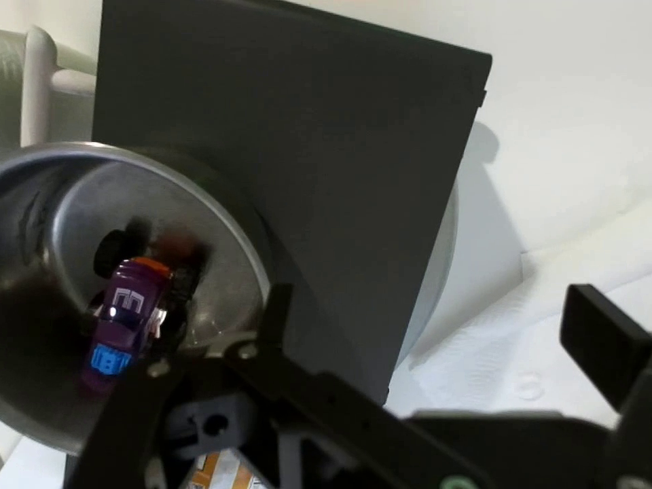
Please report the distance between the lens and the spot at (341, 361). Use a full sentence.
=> Looking through the camera, the spot at (341, 361) is about 30.8 centimeters away.
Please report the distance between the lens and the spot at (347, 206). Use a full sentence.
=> Looking through the camera, the spot at (347, 206) is about 27.8 centimeters away.
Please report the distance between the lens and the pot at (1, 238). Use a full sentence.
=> Looking through the camera, the pot at (1, 238) is about 24.9 centimeters away.
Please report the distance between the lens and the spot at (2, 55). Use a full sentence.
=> Looking through the camera, the spot at (2, 55) is about 33.0 centimeters away.
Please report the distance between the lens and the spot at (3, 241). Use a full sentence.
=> Looking through the camera, the spot at (3, 241) is about 25.1 centimeters away.
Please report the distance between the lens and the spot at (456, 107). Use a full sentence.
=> Looking through the camera, the spot at (456, 107) is about 25.9 centimeters away.
